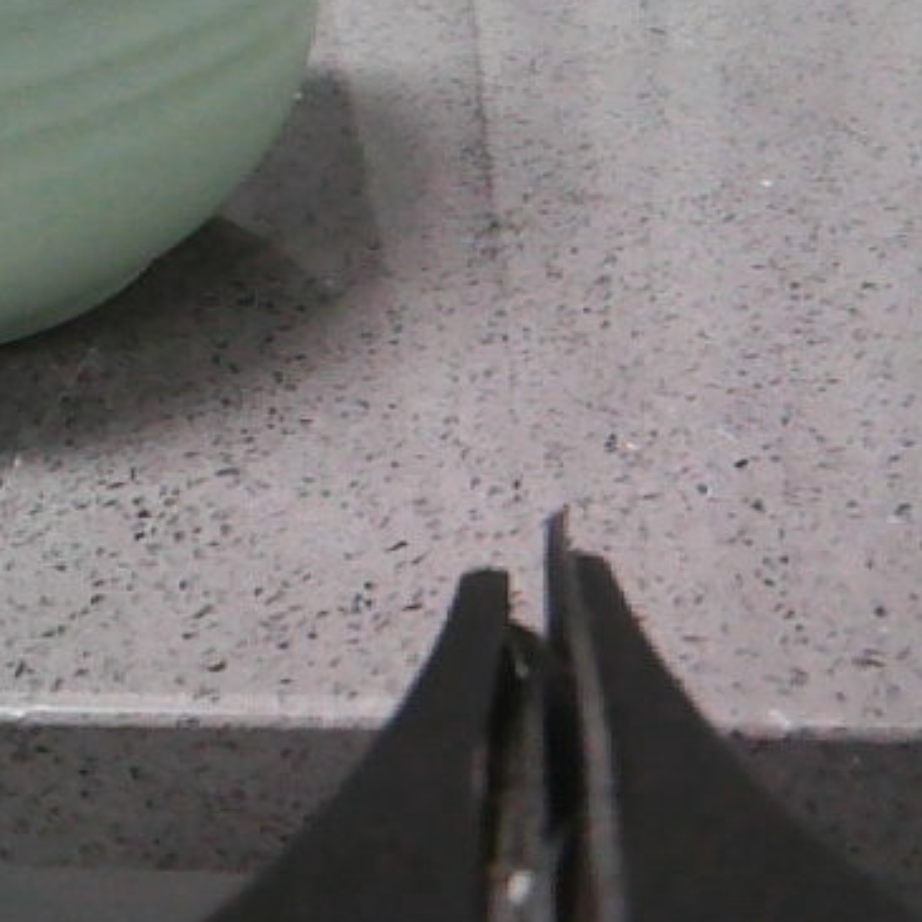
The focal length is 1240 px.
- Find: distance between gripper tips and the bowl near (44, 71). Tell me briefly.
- About 13.5 cm straight-line.
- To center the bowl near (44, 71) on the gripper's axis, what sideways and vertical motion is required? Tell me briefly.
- Go 7.9 cm left and 3.8 cm up.
